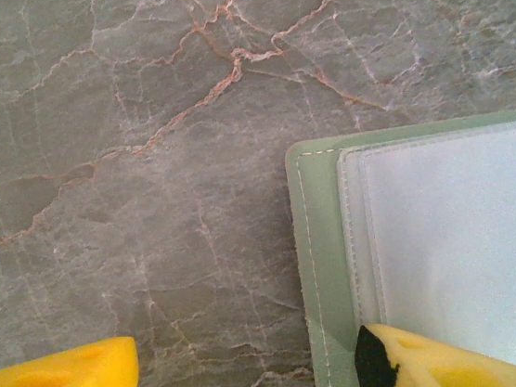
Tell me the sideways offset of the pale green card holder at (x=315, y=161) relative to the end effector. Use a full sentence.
Compared with the fingertips, the pale green card holder sits off to the side by 19 millimetres to the right.
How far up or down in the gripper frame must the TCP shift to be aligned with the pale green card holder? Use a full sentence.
In the wrist view, the vertical jog that puts the tool tip in line with the pale green card holder is 40 millimetres up.
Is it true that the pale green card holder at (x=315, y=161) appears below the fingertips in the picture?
No.
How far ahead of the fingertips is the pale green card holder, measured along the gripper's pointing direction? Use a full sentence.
Along the tool axis, the pale green card holder sits beyond the tool tip by 28 millimetres.
